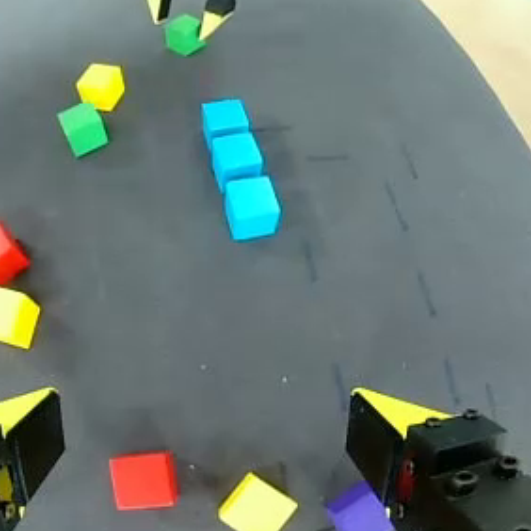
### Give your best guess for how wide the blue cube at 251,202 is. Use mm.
34 millimeters

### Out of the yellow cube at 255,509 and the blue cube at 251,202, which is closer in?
The yellow cube

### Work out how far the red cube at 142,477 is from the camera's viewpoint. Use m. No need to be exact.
0.18 meters

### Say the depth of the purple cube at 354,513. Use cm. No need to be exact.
17 centimeters

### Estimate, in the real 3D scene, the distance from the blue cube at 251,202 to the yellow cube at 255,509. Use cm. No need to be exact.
18 centimeters

